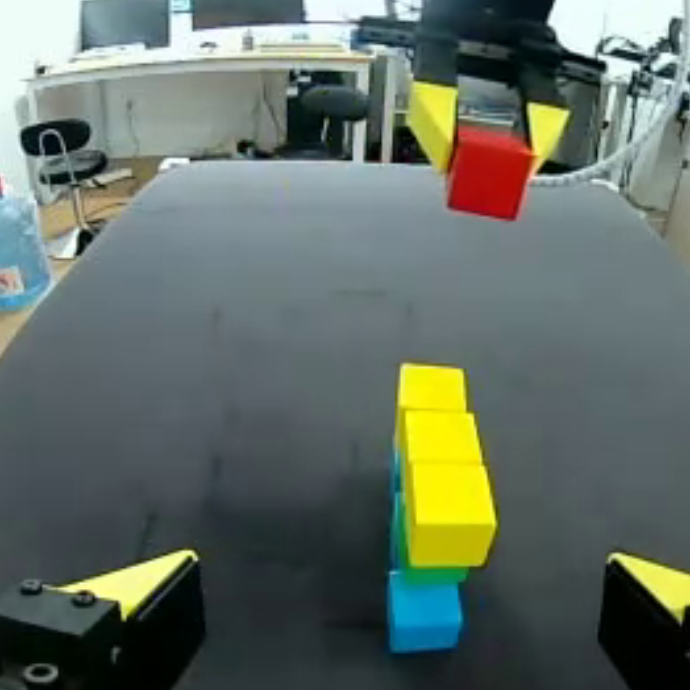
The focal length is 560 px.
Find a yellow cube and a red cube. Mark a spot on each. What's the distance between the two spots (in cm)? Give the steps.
Yellow cube: at (446, 493), depth ≈ 20.8 cm
Red cube: at (488, 177), depth ≈ 21.3 cm
Gap across the image ≈ 12.6 cm
Depth gap = 21.3 - 20.8 = 0.5 cm
Straight-line distance = sqrt(gap across the image^2 + depth gap^2) = sqrt(12.6^2 + 0.5^2) = 12.6 cm
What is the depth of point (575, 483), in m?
0.332
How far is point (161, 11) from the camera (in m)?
2.498
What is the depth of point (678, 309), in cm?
51.6
